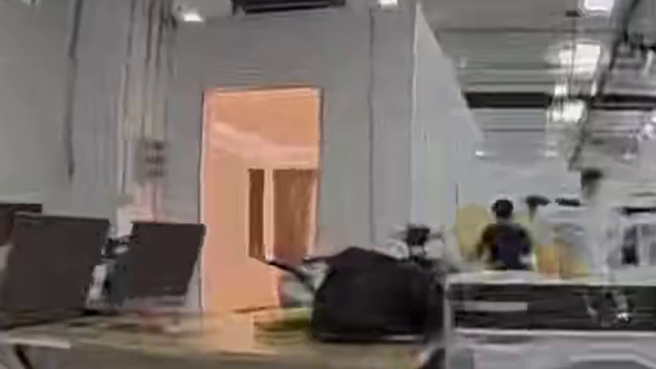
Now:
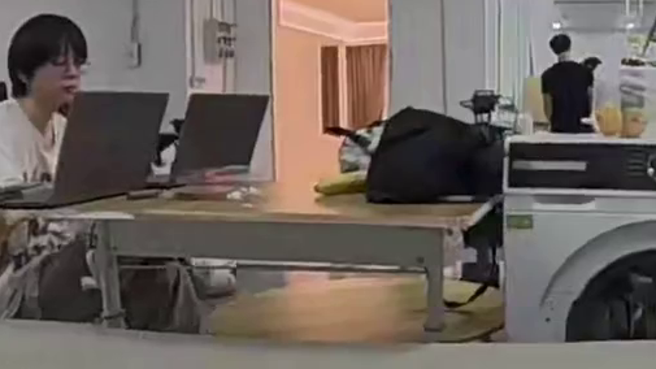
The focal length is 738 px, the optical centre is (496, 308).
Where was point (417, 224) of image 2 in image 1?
[361, 363]
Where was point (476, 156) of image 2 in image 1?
[418, 295]
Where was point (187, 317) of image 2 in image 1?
out of view
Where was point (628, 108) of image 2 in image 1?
[564, 246]
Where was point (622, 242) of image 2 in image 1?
out of view
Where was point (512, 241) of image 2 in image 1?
out of view
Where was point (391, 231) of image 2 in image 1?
out of view
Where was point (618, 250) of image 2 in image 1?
out of view
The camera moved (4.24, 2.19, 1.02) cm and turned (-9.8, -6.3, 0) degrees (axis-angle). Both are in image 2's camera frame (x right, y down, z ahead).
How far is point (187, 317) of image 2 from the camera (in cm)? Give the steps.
In image 1: out of view, so can't triangulate
Estimated depth ≈ 188.1 cm
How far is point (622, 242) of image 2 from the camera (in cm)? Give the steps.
In image 1: out of view, so can't triangulate
Estimated depth ≈ 131.5 cm
